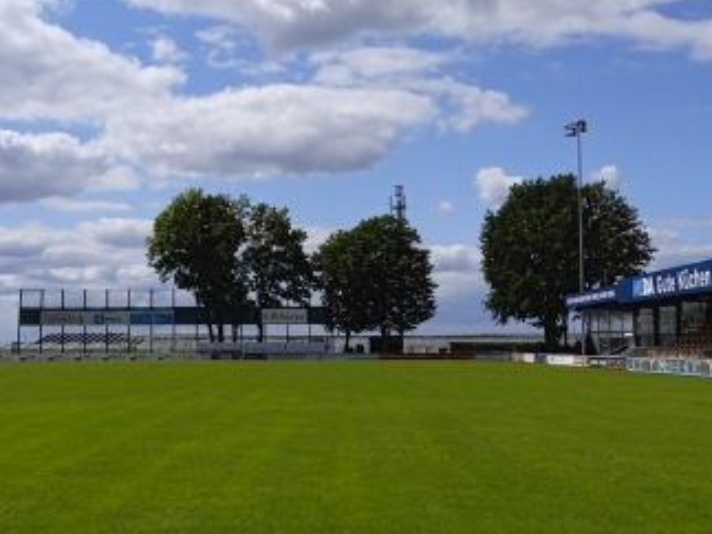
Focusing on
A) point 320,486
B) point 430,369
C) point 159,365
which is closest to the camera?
point 320,486

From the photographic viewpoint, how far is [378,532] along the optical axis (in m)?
9.48

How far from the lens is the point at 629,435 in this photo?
19.4 metres

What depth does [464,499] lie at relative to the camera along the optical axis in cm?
1144

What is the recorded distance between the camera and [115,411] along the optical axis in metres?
24.3

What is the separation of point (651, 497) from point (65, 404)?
18542 millimetres

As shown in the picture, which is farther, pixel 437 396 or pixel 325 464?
pixel 437 396

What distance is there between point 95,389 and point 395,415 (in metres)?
15.3

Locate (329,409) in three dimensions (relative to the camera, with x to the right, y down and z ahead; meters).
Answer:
(-0.67, 3.55, 25.90)

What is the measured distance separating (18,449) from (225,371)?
40.7 meters

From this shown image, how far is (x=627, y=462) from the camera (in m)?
15.2

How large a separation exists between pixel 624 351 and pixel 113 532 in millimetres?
73857

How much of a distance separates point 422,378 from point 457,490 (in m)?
34.7

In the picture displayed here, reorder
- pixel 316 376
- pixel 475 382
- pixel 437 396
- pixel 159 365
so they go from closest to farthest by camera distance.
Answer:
pixel 437 396 < pixel 475 382 < pixel 316 376 < pixel 159 365

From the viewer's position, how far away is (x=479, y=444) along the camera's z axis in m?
17.4

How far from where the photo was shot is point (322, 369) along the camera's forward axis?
208ft

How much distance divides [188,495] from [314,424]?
9.75 metres

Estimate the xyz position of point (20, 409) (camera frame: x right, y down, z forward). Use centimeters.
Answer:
(-831, 354, 2509)

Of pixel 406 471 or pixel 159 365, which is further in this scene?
pixel 159 365

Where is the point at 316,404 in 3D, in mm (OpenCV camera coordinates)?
(-1070, 3674, 27597)

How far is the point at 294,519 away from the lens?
33.0 feet

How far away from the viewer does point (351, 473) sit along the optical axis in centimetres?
1352

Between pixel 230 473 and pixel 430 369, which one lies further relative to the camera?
pixel 430 369
